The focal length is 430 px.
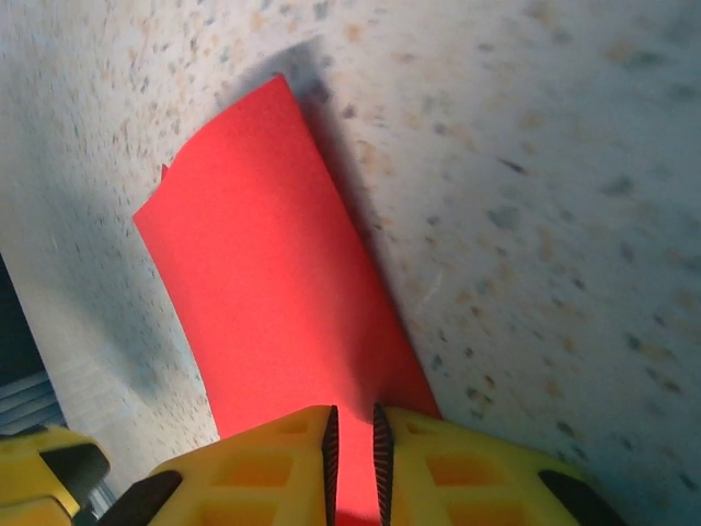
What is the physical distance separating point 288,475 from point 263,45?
0.257 feet

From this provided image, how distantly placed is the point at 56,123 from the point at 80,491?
16.4 centimetres

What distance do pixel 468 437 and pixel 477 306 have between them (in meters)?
0.02

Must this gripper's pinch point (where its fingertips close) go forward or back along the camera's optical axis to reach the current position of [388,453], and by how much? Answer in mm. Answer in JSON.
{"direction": "back", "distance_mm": 20}

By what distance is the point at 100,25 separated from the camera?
0.13 metres

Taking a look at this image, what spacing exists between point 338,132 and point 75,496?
0.19m

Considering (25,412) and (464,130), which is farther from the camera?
(25,412)

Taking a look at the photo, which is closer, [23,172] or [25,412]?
[23,172]

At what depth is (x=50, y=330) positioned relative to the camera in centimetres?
42.6

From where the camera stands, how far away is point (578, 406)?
0.201 ft

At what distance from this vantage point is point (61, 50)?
6.45 inches

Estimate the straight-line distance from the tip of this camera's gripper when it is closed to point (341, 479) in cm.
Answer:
2.6

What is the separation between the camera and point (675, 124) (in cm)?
4.4

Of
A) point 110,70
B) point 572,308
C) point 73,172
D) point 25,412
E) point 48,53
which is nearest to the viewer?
point 572,308

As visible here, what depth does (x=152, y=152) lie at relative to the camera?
134 millimetres

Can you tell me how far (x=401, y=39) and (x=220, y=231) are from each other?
64 millimetres

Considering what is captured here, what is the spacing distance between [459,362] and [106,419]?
376 mm

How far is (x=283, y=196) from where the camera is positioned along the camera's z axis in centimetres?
8.5

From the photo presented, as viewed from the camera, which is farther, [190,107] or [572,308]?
[190,107]

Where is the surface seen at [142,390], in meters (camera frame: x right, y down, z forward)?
(-0.116, 0.068, 0.235)

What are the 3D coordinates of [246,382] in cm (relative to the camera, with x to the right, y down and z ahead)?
(-3.1, 3.4, 12.7)

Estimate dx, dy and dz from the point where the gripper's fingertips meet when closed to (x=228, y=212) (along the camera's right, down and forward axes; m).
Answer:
(-0.030, -0.048, 0.008)

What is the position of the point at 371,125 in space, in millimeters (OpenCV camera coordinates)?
(3, -24, 72)

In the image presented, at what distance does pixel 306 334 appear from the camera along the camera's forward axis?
0.10 meters

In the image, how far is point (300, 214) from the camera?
0.275ft

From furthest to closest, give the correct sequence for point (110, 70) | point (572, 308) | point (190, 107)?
point (110, 70)
point (190, 107)
point (572, 308)

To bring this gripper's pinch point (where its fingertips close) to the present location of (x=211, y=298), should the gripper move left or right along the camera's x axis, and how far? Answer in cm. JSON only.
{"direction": "left", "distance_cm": 4.2}
